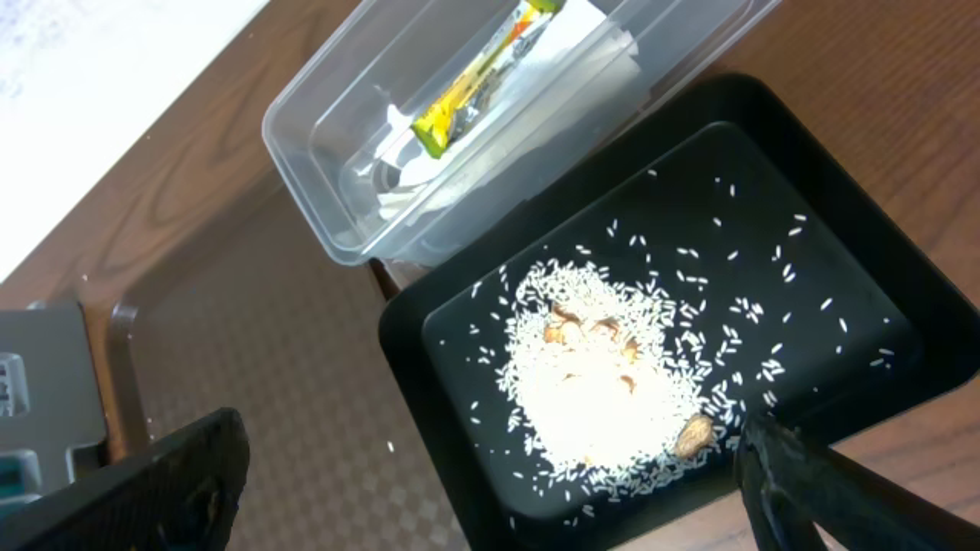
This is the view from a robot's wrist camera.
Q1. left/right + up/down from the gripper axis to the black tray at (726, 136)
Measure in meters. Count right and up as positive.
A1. [0.145, 0.022]

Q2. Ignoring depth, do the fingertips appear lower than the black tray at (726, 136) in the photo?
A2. yes

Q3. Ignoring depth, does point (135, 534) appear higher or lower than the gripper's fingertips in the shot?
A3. lower

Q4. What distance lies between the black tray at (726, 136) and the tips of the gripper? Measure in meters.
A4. 0.278

